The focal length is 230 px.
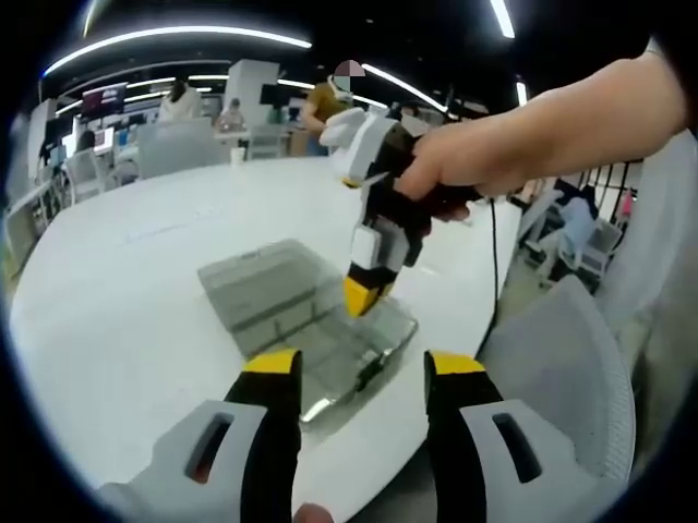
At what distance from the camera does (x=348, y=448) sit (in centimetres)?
15.0

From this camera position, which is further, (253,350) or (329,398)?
(253,350)

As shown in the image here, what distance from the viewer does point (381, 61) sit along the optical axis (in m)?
3.526

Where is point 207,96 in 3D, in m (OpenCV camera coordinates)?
(-3.077, -3.197, 3.127)

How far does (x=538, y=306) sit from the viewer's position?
0.769ft

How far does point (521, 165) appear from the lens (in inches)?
5.07

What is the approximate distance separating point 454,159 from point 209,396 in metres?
0.297

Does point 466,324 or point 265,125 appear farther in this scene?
point 265,125

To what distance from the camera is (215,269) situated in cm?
26.6

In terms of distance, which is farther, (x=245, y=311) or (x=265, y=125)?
(x=265, y=125)

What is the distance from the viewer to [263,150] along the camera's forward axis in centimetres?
272.4

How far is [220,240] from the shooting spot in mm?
389

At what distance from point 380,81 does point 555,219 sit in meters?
4.089

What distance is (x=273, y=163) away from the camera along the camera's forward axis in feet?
3.340

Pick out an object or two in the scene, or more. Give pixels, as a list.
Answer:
- box [284, 300]
- grey chair [567, 360]

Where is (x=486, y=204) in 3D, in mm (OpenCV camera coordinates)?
(696, -268, 1105)

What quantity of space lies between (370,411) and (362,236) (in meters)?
0.167

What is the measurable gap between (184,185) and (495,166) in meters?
0.887
